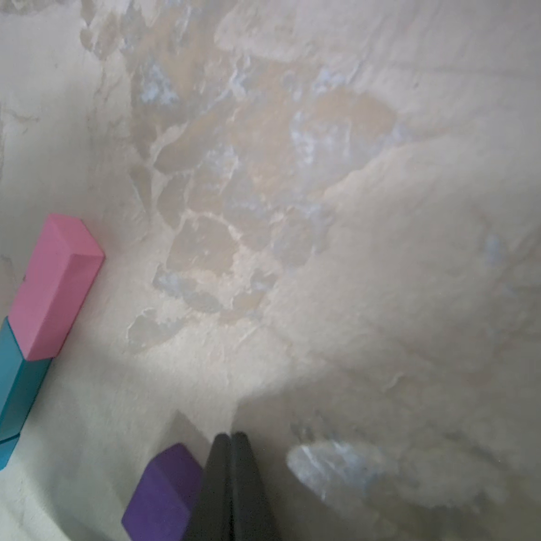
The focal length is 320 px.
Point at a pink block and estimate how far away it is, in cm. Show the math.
Location: (67, 255)
Endpoints: (25, 359), (81, 222)
Span in pixels = √((81 − 25)² + (359 − 222)²) = 148 px
Real span ≈ 6.6 cm
Depth = focal length × real span / span in pixels = 320 × 6.6 / 148 = 14.3 cm
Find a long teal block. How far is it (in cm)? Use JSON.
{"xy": [14, 376], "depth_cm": 15.6}
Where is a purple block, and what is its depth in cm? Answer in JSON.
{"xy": [160, 506], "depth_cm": 10.0}
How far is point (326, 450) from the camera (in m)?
0.085
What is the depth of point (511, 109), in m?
0.066
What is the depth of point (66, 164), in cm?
16.1
